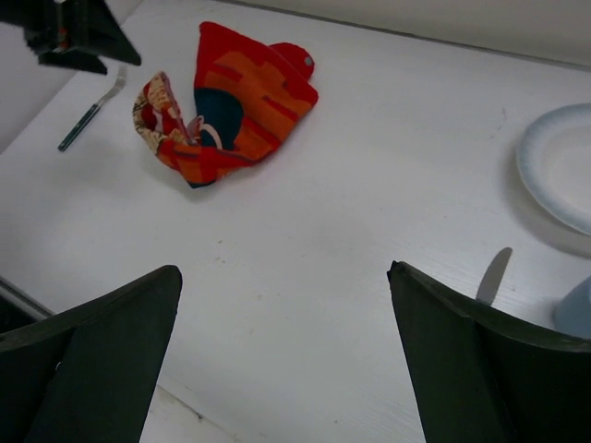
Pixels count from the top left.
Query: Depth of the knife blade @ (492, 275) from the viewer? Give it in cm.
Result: About 45.3 centimetres.
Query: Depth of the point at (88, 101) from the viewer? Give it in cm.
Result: About 73.3 centimetres.
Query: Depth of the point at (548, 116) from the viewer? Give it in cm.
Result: About 49.5 centimetres.
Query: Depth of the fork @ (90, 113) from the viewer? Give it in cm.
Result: About 71.0 centimetres.
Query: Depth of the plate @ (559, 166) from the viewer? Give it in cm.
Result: About 49.8 centimetres.
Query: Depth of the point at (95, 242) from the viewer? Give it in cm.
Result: About 58.1 centimetres.
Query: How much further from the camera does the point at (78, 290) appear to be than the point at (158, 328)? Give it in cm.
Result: About 42.4 centimetres.
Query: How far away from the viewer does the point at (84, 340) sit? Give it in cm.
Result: About 8.3 centimetres.
